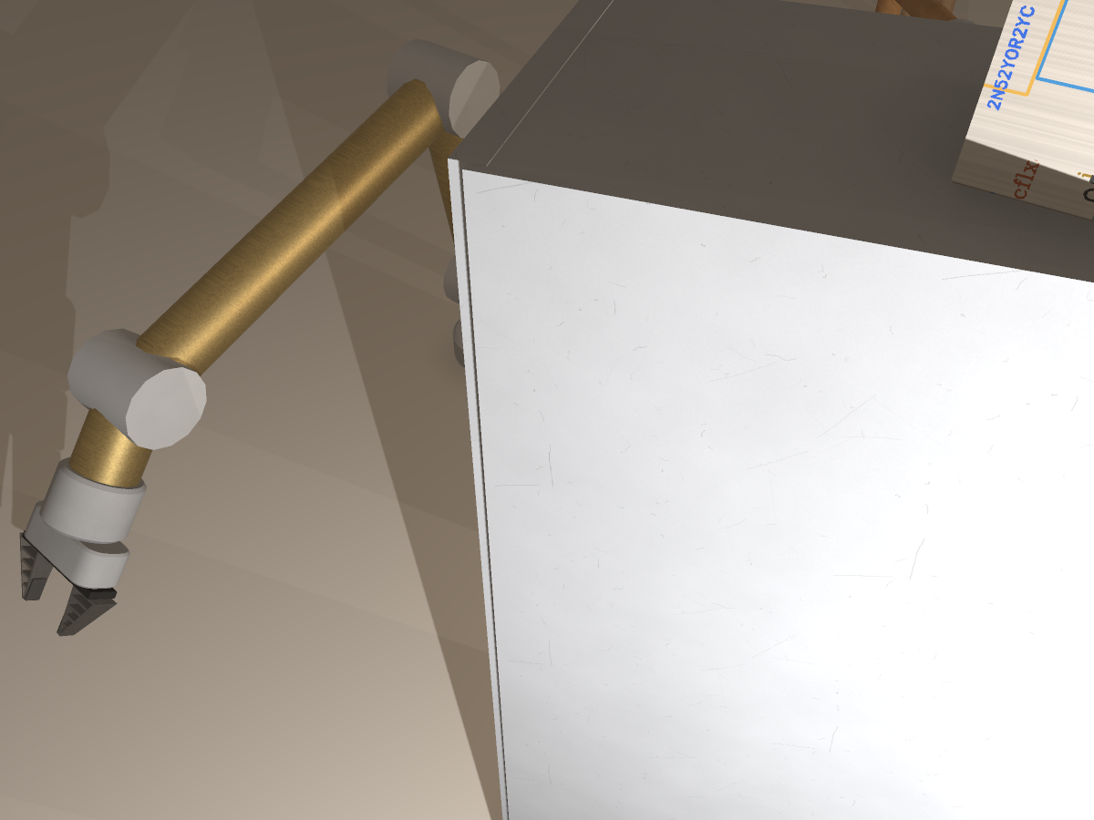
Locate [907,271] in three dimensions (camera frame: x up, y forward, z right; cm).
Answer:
(3.6, 23.9, 9.3)

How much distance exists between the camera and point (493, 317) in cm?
29.8

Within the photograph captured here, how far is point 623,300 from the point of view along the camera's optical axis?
27.6 cm

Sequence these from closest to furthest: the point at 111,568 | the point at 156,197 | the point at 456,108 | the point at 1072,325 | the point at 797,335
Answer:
the point at 1072,325, the point at 797,335, the point at 111,568, the point at 456,108, the point at 156,197

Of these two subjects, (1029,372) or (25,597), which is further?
(25,597)

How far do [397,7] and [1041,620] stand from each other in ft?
5.88

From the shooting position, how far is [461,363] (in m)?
1.05

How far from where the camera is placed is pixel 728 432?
298mm

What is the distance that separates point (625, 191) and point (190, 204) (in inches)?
47.04

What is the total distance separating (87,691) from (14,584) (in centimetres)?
15.0

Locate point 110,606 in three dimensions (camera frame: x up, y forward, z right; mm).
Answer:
(-146, 688, -324)

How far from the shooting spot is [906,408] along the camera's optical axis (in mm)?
268

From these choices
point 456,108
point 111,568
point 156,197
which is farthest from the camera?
point 156,197

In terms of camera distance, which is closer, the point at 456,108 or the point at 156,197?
the point at 456,108

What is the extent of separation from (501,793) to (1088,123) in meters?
0.48

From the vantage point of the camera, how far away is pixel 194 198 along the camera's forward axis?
1.32 metres

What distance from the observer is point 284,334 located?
3.605 ft

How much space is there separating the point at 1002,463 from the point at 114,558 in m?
0.62

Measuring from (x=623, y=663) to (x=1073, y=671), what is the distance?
176 mm

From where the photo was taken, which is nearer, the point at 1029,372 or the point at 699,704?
the point at 1029,372

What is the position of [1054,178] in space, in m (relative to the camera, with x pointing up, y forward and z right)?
(0.061, 0.242, 0.132)

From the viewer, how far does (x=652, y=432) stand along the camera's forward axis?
12.16 inches

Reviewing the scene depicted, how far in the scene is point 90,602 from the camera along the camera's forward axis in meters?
0.68
